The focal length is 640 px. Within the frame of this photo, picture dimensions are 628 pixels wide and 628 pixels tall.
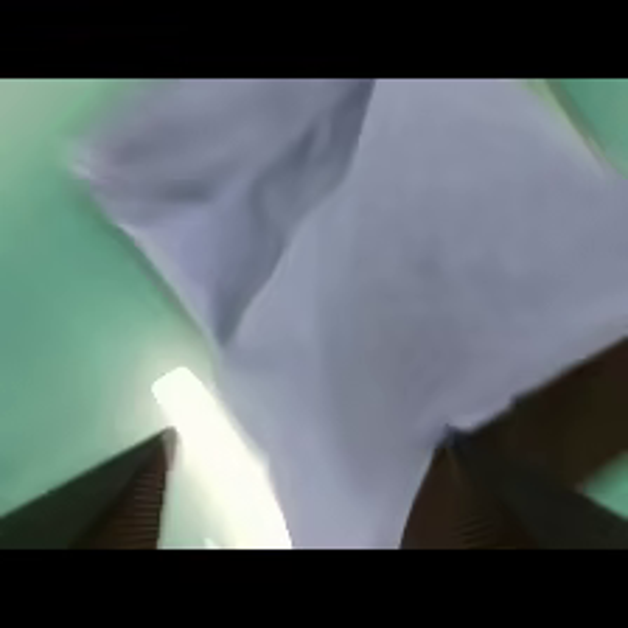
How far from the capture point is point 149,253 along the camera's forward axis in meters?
0.41

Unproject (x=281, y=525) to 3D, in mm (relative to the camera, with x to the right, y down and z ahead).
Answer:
(6, 115, 418)

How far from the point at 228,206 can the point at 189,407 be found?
132mm

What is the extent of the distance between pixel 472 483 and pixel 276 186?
0.937ft

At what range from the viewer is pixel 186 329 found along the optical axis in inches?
16.33

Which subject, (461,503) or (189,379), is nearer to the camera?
(461,503)

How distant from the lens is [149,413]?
1.393ft

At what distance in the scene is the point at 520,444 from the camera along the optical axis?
385 mm

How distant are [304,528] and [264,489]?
3.6cm

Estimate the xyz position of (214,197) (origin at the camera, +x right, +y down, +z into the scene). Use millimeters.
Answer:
(-36, -95, 402)

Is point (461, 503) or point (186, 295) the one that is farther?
point (186, 295)

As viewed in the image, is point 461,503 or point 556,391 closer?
point 461,503

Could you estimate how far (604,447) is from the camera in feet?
1.23

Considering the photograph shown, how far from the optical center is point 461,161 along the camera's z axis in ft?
1.23

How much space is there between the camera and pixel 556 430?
0.38 m

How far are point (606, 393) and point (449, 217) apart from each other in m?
0.14

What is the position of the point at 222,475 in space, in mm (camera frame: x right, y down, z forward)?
(-33, 83, 423)

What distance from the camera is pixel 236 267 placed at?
40.3cm

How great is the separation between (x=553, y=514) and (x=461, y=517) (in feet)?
0.14

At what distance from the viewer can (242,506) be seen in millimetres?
423

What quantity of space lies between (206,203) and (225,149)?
3.4cm
